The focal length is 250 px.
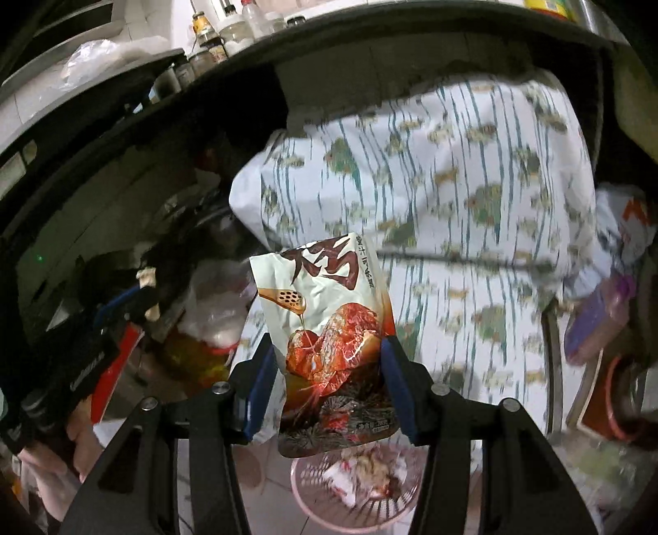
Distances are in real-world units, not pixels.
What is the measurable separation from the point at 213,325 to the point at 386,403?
55.7 cm

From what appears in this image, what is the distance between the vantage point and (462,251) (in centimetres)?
40.2

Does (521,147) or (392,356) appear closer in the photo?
(392,356)

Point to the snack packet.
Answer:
(335, 342)

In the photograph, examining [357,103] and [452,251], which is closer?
[452,251]

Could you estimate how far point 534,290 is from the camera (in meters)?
0.356

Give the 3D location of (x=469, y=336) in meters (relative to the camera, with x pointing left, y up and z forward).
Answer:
(-0.227, -0.099, 0.350)

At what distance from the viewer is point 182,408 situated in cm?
6.3

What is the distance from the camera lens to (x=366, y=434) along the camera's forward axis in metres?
0.096

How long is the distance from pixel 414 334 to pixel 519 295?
0.216m

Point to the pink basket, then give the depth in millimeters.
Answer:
(354, 490), 368 millimeters

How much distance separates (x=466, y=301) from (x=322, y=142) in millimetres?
408

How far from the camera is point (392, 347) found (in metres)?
0.097

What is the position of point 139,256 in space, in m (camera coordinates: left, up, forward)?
(0.561, 0.054, 0.599)

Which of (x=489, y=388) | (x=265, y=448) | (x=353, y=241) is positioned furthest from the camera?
(x=265, y=448)

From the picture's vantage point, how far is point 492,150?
0.266 m

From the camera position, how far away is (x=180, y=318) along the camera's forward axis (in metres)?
0.583

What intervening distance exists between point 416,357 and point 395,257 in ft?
0.726

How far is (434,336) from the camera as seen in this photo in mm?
372
